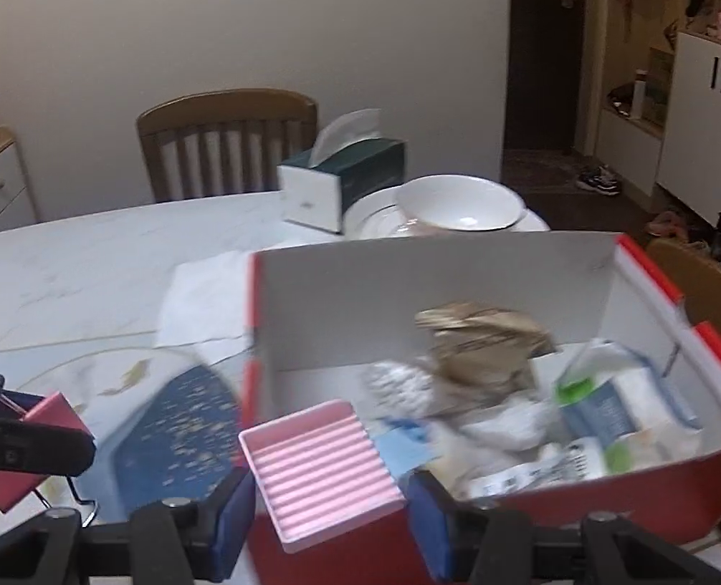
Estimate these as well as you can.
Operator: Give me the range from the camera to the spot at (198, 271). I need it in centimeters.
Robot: 54.3 cm from the camera.
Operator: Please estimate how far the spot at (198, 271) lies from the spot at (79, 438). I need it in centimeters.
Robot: About 38.2 cm.
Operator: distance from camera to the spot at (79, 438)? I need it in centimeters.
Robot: I'd say 17.5 cm.
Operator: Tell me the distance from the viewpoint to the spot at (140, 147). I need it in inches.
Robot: Somewhere near 49.4 in.
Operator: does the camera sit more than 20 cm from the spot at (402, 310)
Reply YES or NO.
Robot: YES.
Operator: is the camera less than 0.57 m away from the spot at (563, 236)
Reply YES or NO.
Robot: YES.
